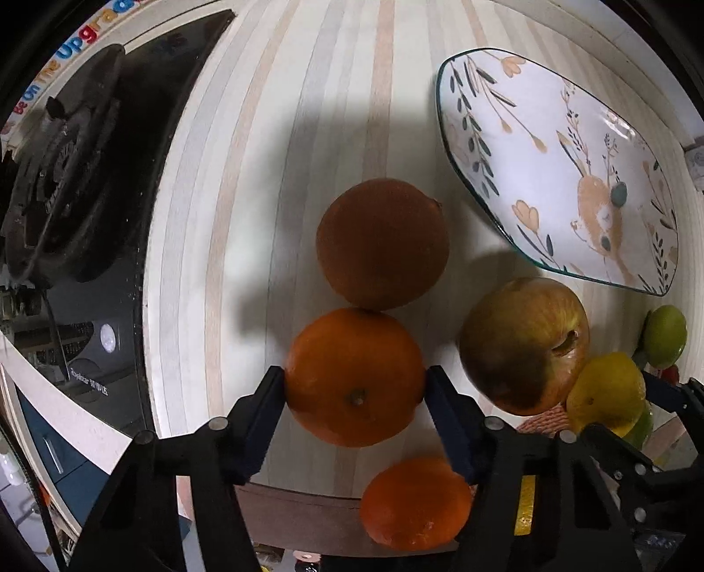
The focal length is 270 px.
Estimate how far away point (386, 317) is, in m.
0.113
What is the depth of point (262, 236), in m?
0.129
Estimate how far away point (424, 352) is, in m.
0.132
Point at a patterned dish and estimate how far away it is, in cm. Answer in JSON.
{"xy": [573, 185], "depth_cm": 11.6}
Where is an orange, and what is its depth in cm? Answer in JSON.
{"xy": [355, 372], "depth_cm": 9.7}
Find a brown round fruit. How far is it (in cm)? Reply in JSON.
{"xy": [524, 340], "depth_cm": 9.1}
